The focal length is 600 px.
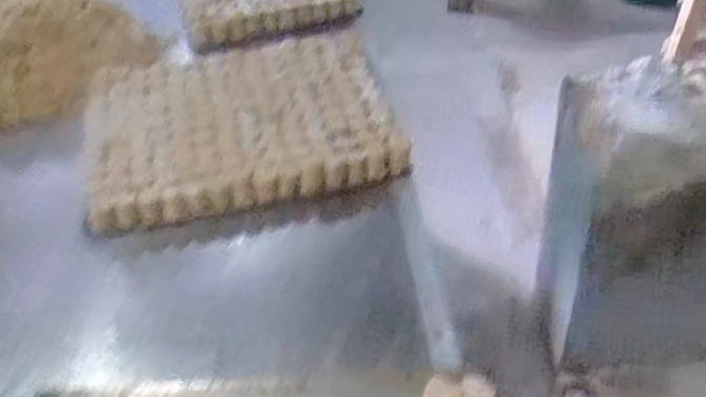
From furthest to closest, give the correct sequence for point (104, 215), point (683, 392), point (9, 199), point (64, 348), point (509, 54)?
point (509, 54)
point (683, 392)
point (9, 199)
point (104, 215)
point (64, 348)

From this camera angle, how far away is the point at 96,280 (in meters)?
0.731

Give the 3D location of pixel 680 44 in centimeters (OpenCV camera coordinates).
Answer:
(87.1, -41.0, 160.9)

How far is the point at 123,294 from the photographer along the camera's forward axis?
724 millimetres

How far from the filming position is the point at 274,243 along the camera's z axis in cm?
77.9

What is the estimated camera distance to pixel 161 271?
2.452 feet

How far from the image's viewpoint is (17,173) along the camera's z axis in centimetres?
89.1

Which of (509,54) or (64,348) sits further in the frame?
(509,54)

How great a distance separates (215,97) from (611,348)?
109.7cm

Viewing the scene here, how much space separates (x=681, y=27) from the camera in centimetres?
160.3

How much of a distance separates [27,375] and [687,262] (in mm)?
1195

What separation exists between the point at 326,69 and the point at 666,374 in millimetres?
1128

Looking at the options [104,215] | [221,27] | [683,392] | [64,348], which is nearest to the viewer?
[64,348]

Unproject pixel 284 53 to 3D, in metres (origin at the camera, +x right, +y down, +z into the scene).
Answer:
(-0.113, -0.239, 0.994)

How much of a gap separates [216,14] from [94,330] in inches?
25.36

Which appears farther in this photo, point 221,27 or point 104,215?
point 221,27

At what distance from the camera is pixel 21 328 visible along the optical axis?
69.8cm

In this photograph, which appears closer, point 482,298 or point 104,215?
point 104,215

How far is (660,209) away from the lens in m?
1.126

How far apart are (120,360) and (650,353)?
4.057 ft

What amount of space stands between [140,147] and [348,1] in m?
0.520

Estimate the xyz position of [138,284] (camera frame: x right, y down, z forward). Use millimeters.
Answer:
(-261, 104, 735)

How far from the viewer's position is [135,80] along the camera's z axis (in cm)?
95.6
